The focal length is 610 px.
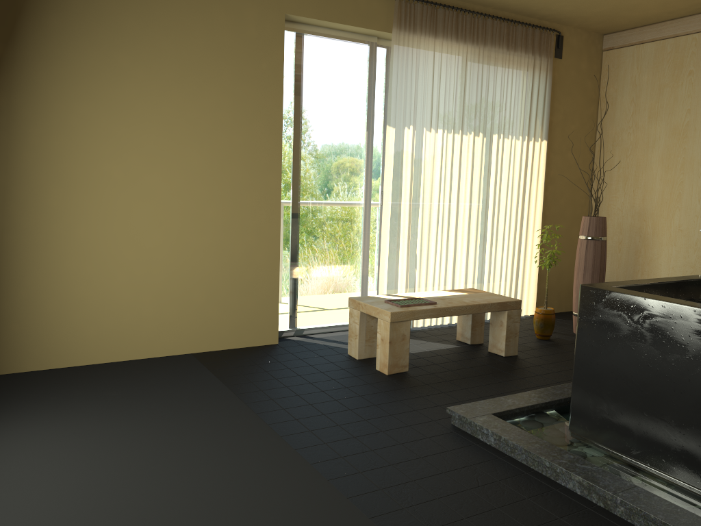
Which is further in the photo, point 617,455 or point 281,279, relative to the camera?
point 281,279

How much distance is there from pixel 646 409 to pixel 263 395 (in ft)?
6.23

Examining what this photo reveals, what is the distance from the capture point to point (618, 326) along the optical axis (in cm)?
263

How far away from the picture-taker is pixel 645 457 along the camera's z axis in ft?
8.31

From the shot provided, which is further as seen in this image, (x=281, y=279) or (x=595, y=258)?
(x=595, y=258)

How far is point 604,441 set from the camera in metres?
2.71

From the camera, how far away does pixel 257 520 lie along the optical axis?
6.94ft

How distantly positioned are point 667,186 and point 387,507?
14.0 ft

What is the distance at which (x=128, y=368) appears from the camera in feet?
12.2

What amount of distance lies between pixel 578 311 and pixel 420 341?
1.93 meters

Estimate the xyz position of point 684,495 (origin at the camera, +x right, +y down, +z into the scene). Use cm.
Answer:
(130, 94, 236)

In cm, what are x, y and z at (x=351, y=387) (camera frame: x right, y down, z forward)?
(1, 78, 352)

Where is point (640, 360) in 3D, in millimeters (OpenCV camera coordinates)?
(1214, 447, 2542)

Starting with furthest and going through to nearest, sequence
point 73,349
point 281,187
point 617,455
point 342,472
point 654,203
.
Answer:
point 654,203 → point 281,187 → point 73,349 → point 617,455 → point 342,472

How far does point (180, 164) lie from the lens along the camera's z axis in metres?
3.91

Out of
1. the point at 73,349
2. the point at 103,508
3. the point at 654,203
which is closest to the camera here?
the point at 103,508

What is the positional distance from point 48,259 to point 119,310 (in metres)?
0.52

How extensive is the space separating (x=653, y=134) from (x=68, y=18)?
15.4ft

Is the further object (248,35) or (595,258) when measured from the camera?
(595,258)

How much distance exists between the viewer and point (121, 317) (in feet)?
12.6

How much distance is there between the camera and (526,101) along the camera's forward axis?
5.30 metres

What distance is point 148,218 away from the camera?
3852mm

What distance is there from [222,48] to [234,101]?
1.11 feet
